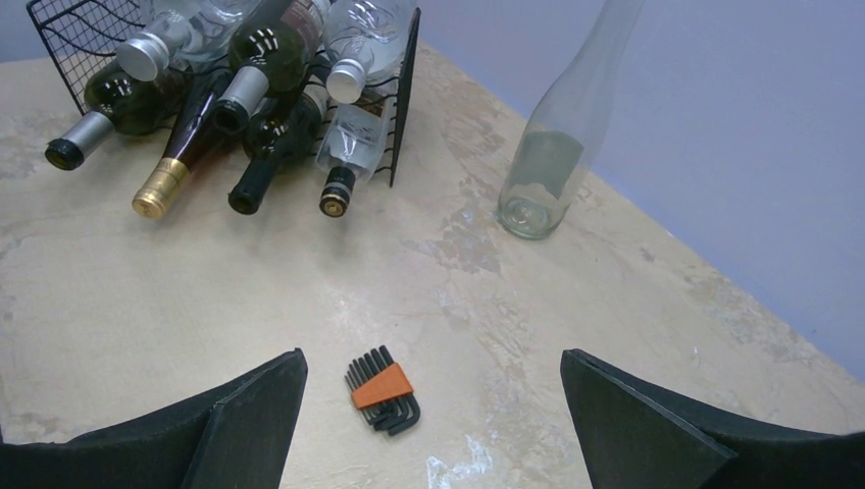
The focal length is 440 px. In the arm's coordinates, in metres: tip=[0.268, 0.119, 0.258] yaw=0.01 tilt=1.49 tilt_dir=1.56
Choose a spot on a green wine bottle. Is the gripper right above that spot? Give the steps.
Green wine bottle: pixel (277, 40)
Going straight down, the gripper lands: below the image
Offset right in the image: about -0.139 m
Offset up in the image: about 0.369 m
Image right, in the arm's axes = (cos(yaw), sin(yaw)) = (cos(0.01), sin(0.01)) = (1.000, 0.010)
Image up, in the arm's axes = (-sin(yaw), cos(yaw)) = (-0.010, 1.000)
Move = offset right * image right + offset up * image up = -0.139 * (1.000, 0.010) + 0.369 * (-0.010, 1.000) = (-0.143, 0.368) m
New position = tip + move = (0.268, 0.119) + (-0.143, 0.368) = (0.125, 0.487) m
Distance to move = sqrt((-0.143)^2 + 0.368^2) = 0.395 m
Lined up (within 0.02 m)? 0.395 >= 0.02, so no
